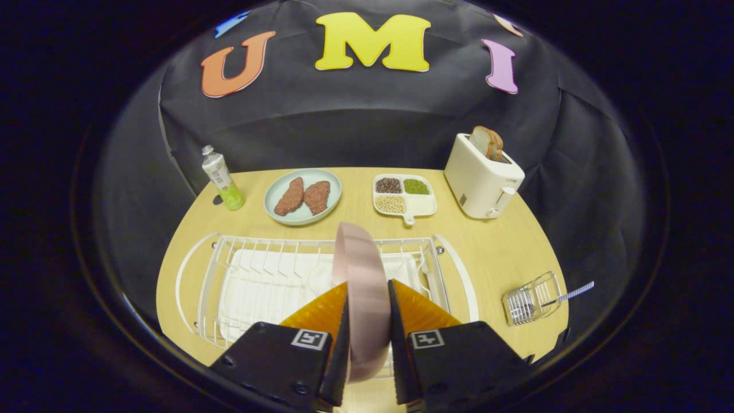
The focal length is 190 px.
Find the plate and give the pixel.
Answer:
[361, 287]

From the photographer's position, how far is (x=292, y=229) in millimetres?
404

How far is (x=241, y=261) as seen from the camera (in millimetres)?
311

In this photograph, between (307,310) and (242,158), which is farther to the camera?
(242,158)

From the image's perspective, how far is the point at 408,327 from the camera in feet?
0.247

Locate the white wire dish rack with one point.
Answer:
(241, 275)

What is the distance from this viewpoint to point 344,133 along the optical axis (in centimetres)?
54.7

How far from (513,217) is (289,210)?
625 millimetres

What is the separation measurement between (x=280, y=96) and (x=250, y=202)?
38.7cm

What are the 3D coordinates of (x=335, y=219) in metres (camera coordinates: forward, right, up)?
(0.432, -0.087, -0.024)

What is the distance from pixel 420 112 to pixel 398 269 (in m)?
0.534

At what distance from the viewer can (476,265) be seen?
1.108 ft

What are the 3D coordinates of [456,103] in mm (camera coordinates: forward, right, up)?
(472, 285, 417)

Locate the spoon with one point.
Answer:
(567,295)

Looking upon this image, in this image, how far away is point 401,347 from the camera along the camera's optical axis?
60 mm

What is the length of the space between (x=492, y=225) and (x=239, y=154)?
877 mm

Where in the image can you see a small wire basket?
[530, 300]

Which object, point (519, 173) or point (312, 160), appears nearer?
point (519, 173)

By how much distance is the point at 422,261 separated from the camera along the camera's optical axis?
336 mm

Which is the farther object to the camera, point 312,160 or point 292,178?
point 312,160

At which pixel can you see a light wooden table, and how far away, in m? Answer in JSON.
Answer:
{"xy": [504, 252], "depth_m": 0.354}

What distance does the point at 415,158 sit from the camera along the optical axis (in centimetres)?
64.3

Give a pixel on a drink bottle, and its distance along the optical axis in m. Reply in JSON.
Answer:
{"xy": [223, 177], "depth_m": 0.343}
